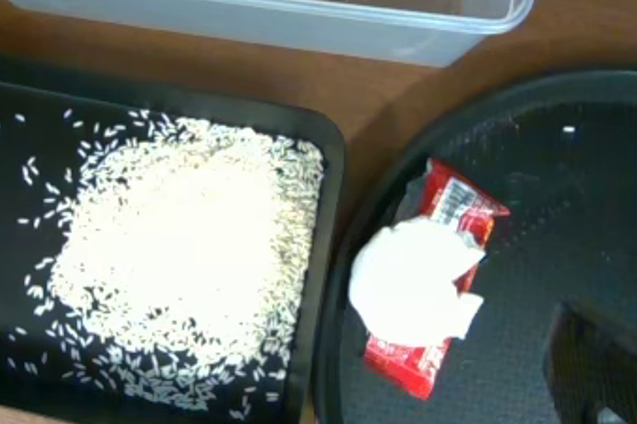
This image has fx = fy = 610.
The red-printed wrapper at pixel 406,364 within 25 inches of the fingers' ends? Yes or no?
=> yes
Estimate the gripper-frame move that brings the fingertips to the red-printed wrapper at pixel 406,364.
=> right: 3.4 inches, down: 7.9 inches, forward: 6.9 inches
